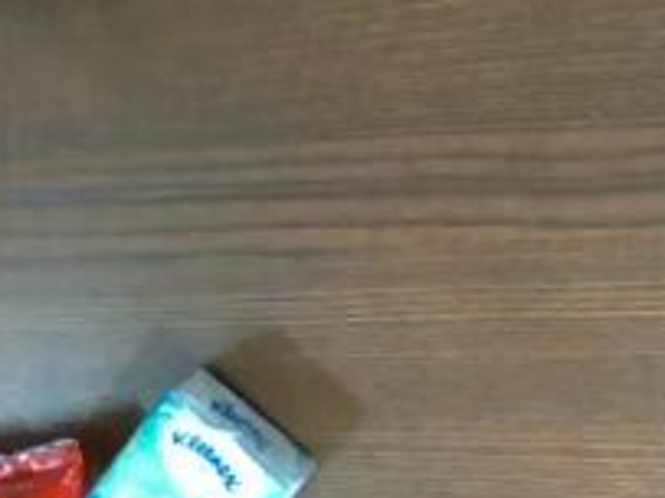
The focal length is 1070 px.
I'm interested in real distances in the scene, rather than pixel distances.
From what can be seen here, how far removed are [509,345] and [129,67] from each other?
6.09 inches

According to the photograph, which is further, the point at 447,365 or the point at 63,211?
the point at 63,211

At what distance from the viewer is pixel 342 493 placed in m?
0.36

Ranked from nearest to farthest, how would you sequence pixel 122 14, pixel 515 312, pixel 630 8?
pixel 630 8, pixel 515 312, pixel 122 14

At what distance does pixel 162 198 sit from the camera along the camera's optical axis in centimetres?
36.4

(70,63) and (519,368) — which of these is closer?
(519,368)

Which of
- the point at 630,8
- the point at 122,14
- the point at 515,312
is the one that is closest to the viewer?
the point at 630,8

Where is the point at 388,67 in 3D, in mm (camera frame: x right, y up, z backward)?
(17, 55, -324)

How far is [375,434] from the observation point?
0.35m

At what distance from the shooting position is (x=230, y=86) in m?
0.34

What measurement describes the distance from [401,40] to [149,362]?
0.15 m

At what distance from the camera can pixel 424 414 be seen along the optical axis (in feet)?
1.13

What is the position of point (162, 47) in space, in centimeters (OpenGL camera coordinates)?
(-5.5, 6.5, -35.2)

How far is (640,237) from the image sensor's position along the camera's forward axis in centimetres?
30.6

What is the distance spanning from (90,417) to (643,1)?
0.24m

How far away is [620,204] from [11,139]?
0.21 meters

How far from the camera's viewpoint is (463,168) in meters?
0.32

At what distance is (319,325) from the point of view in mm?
352

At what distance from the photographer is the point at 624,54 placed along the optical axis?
0.30 metres

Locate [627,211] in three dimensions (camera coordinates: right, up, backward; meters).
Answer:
(0.086, 0.011, -0.306)

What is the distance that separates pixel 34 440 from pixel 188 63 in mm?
162

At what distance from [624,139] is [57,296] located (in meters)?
0.21

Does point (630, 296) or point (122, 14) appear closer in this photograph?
point (630, 296)
